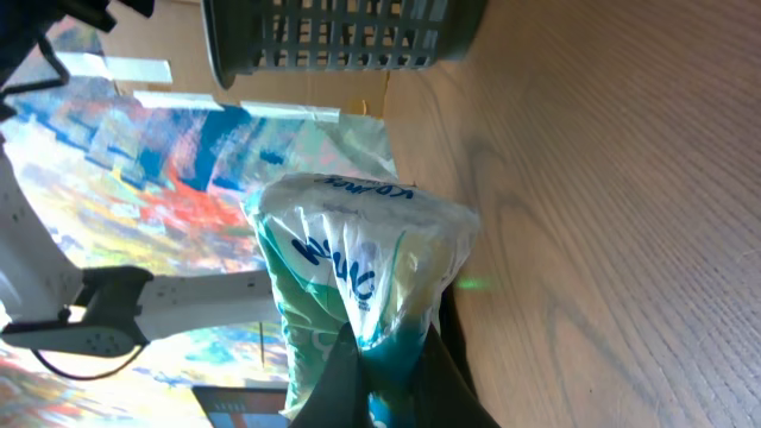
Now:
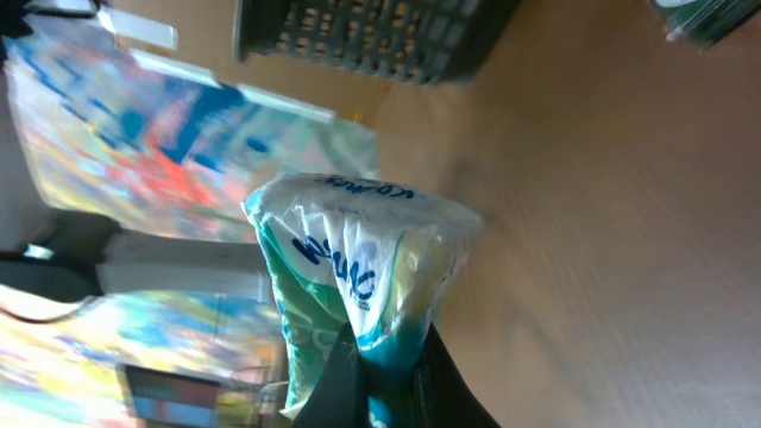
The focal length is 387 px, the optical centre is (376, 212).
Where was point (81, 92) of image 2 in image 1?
[99, 143]
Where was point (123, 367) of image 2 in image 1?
[194, 389]
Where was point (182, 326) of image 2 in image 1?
[243, 341]
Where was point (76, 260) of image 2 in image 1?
[113, 317]
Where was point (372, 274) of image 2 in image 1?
moved
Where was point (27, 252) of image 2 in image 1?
[70, 317]
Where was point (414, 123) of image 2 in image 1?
[419, 106]
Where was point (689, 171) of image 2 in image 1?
[732, 124]
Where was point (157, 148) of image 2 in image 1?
[180, 180]
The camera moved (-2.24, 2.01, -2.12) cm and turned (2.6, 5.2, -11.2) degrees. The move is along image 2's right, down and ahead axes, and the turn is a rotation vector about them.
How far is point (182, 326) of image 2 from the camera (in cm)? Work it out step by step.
Same point in image 1: (243, 341)
Lens distortion: small
Corrected for the turn = (243, 341) rotated by (-2.6, -5.2, 11.2) degrees = (174, 333)
Shift in x = 174 - 182 = -8 px, too small to triangulate
Depth by eye ≈ 155.7 cm
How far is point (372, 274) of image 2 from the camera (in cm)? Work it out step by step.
Same point in image 1: it moved, so can't triangulate
Depth by eye ≈ 8.0 cm
